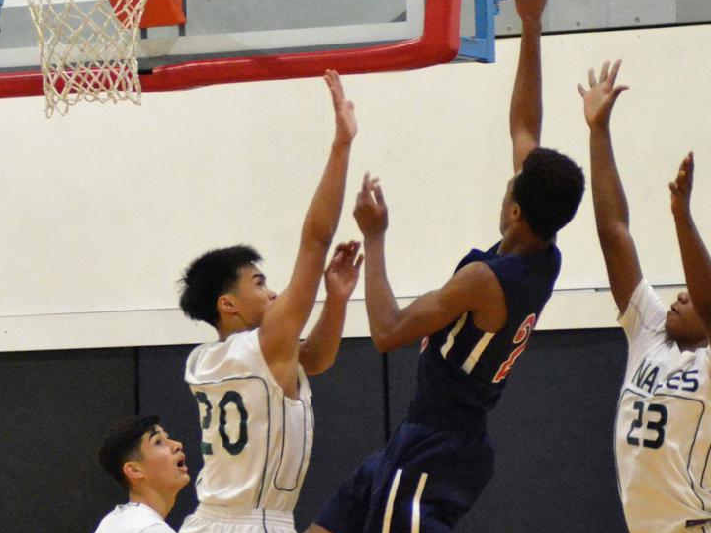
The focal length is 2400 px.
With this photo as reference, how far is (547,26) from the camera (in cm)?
1249

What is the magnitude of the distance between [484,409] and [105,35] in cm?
228

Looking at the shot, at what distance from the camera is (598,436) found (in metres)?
11.7

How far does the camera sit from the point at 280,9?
887cm

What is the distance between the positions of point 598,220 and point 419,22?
933mm

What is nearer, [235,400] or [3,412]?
[235,400]

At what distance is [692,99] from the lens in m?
12.1

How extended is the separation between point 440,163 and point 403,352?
3.41ft

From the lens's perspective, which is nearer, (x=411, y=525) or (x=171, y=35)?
(x=411, y=525)

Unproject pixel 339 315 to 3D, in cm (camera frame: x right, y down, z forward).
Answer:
(-5, 16, 785)

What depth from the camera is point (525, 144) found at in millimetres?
8130

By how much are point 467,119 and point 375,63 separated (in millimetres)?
4153

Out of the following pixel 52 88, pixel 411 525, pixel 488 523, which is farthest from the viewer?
pixel 488 523

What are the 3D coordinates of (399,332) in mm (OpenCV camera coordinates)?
(133, 198, 7188)

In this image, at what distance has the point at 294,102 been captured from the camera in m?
12.8

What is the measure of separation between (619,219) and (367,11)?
1.21m

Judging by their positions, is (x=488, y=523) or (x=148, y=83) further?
(x=488, y=523)

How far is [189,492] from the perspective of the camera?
12.4m

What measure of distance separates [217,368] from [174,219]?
5.34 metres

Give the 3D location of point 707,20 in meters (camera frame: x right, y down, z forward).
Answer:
(1.79, -1.25, 12.23)

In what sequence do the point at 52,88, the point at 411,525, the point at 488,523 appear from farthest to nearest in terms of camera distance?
the point at 488,523, the point at 52,88, the point at 411,525

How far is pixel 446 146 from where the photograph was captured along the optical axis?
12.5 meters

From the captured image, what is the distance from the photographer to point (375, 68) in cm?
834
